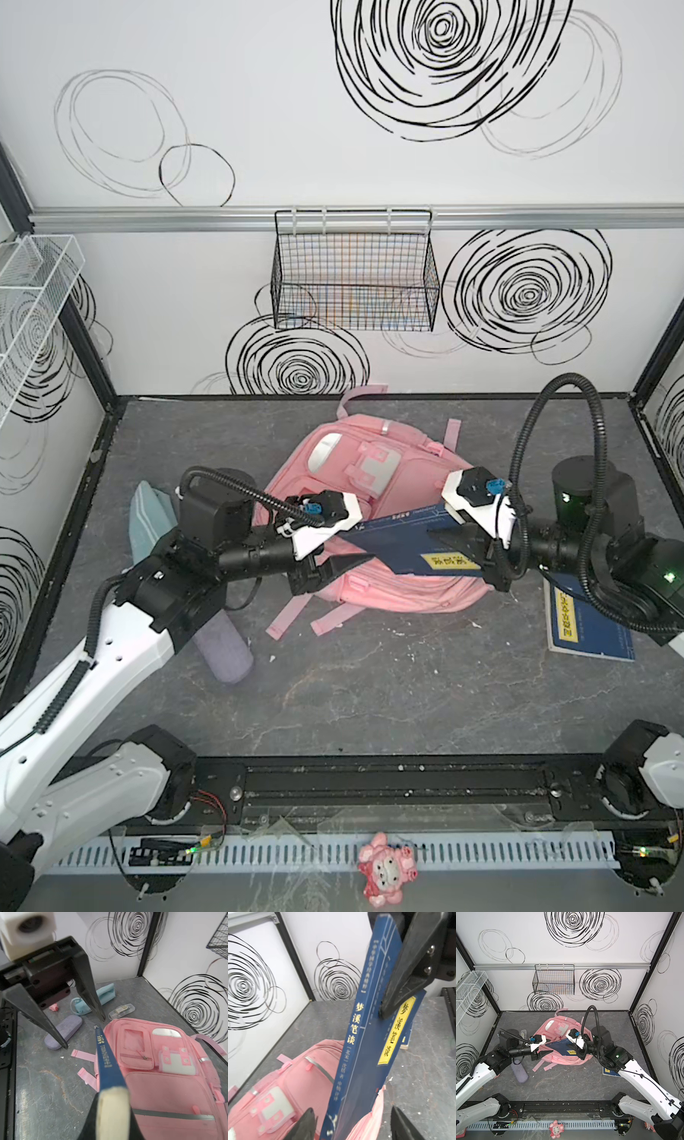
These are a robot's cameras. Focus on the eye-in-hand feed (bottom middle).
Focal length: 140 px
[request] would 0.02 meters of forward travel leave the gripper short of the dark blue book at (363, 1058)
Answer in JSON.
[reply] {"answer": true}
